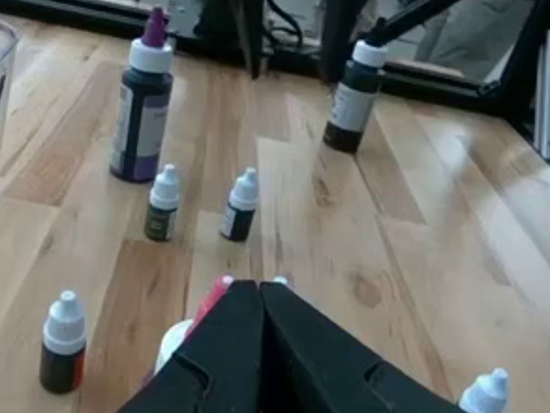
How far is the surface at [198, 383] away from the surface at [164, 100]? No need to be exact. Answer: Best guess: 0.36 m.
How far is the surface at [500, 408] away from the surface at [231, 207]? No need to be exact. Answer: Best guess: 0.19 m.
How far is the surface at [4, 143] away from the surface at [515, 154]? No need to be exact. Answer: Best guess: 0.51 m.
Estimate the distance from the camera to the surface at [323, 244]. No need to be exact. Answer: Maybe 0.42 m.
